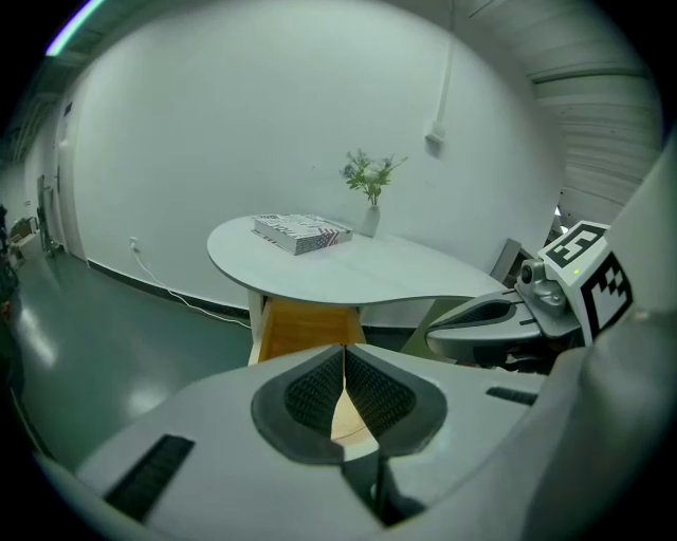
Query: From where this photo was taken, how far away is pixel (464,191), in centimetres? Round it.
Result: 74 centimetres
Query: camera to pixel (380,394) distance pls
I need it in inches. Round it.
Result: 3 inches
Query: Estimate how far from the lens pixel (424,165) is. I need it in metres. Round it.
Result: 0.67 metres
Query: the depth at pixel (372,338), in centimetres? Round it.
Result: 110 centimetres
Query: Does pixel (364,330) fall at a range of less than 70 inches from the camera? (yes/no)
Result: Yes
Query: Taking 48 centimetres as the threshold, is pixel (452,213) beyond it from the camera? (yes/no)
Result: Yes
